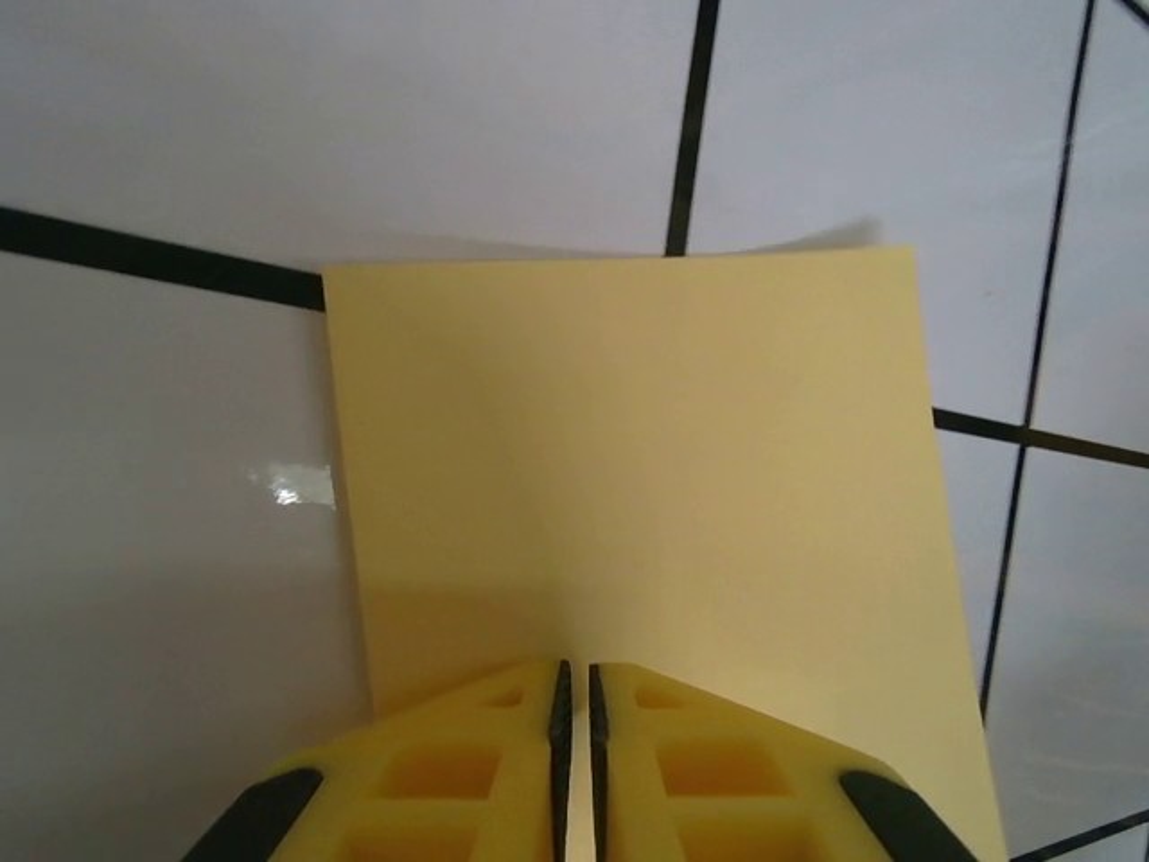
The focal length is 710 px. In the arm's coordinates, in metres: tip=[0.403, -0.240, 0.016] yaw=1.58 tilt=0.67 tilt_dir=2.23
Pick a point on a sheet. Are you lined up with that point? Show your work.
Sheet: at (647, 467)
Going straight down, the gripper lands at: (561, 680)
Error right in the image ≈ 0.010 m
Error up in the image ≈ 0.030 m
Image right, in the arm's axes = (cos(yaw), sin(yaw)) = (cos(1.58), sin(1.58)) = (-0.009, 1.000)
Image up, in the arm's axes = (-sin(yaw), cos(yaw)) = (-1.000, -0.009)
Move = error right × image right + error up × image up = 0.010 × (-0.009, 1.000) + 0.030 × (-1.000, -0.009) = (-0.030, 0.010) m
Target = tip + move = (0.403, -0.240) + (-0.030, 0.010) = (0.373, -0.230) m
Distance to move = √((-0.030)² + 0.010²) = 0.032 m
Lined up (within 0.02 m)? 0.032 ≥ 0.02, so no
